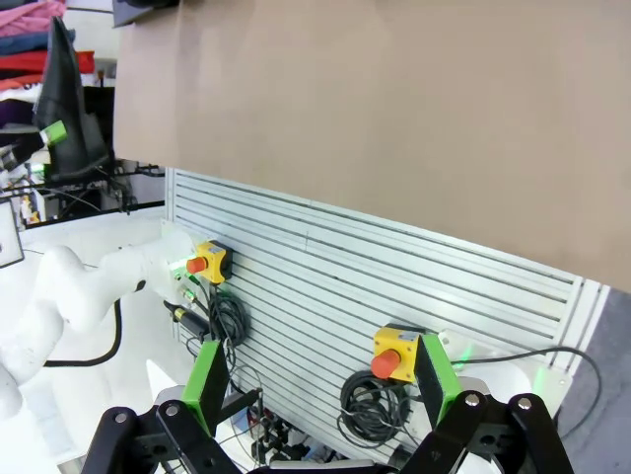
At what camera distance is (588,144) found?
272 millimetres

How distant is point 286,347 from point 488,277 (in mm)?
487

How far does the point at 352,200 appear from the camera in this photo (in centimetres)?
45.7

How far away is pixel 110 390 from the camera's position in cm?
147.9

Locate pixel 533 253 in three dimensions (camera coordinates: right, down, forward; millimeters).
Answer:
(234, 10, 332)

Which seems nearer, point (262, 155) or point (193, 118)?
point (262, 155)

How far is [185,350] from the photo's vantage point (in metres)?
1.147

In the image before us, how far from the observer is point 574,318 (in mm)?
420

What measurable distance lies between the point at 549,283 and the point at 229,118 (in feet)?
1.855

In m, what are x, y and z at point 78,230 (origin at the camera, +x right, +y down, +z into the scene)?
(-0.733, -0.042, 0.940)

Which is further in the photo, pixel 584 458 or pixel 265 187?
pixel 584 458

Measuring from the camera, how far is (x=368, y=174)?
43.5 centimetres

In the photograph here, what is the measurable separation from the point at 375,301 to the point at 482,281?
20.0cm

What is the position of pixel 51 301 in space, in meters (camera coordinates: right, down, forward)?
(-0.577, 0.126, 0.626)

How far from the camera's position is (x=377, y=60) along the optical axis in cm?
39.0

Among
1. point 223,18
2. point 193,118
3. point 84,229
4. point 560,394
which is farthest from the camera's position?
point 84,229

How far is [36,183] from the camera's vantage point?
2111mm

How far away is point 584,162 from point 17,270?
1273mm

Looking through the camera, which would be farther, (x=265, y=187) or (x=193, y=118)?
(x=193, y=118)

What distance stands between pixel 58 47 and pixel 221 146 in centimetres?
32.7

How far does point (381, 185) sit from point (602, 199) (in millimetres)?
260

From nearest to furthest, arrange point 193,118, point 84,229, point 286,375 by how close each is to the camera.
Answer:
1. point 193,118
2. point 286,375
3. point 84,229

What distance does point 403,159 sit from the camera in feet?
1.319
